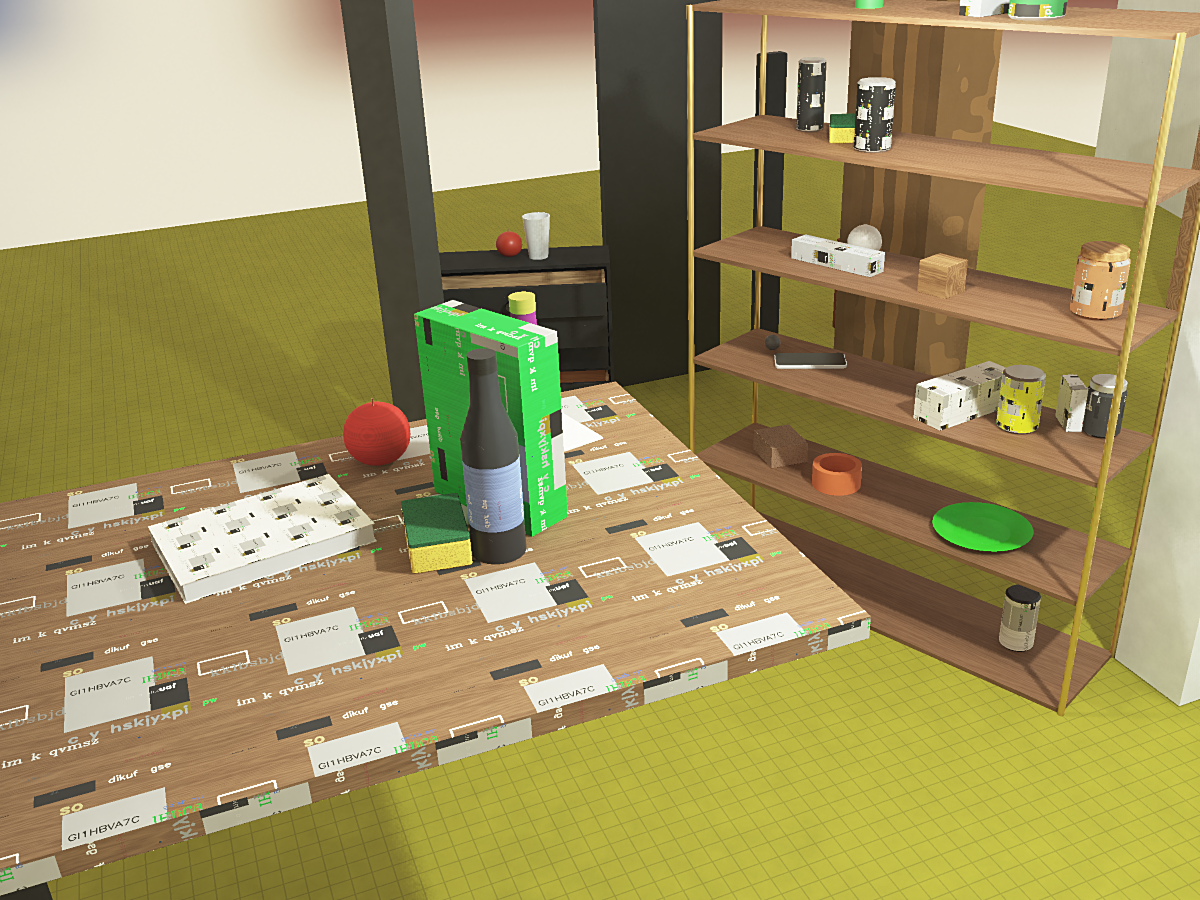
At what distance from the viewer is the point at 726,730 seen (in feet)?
7.053

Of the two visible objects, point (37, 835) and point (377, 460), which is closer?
point (37, 835)

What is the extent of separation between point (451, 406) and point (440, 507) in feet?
0.379

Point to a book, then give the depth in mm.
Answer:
(259,536), 1268 mm

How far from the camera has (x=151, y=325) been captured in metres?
4.257

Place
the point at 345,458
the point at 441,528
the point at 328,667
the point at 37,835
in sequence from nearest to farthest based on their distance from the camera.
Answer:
1. the point at 37,835
2. the point at 328,667
3. the point at 441,528
4. the point at 345,458

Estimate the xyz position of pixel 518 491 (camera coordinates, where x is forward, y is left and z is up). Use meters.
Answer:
(1.222, 0.086, -0.044)

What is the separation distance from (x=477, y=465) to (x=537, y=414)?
3.68 inches

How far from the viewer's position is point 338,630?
1.144m

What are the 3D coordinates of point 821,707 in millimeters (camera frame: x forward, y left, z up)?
(2197, -421, -489)

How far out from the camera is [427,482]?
1415 mm

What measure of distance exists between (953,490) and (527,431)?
4.737 ft

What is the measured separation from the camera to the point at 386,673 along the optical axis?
1.079 meters

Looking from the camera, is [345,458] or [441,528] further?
[345,458]

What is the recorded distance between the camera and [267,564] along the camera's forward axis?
1.233m

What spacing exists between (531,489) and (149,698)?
1.432 feet

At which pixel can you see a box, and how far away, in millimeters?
[519, 398], 1216 millimeters

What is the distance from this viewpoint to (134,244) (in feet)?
17.164

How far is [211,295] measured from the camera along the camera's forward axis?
4.540 m
